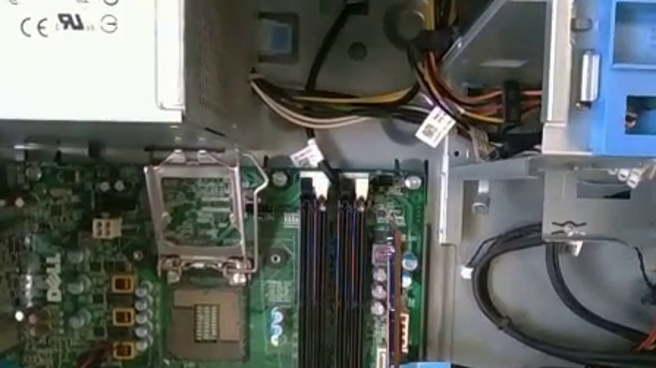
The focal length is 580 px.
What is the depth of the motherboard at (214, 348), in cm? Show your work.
Real span: about 22.7 cm
Opposite edges: (7, 354), (421, 344)
Span in pixels = sqrt((421 - 7)^2 + (354 - 344)^2) = 414 px
Depth = focal length * real span / span in pixels = 580 * 22.7 / 414 = 31.8 cm
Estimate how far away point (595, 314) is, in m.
0.311
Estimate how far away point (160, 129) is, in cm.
19.2
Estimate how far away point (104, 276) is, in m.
0.313
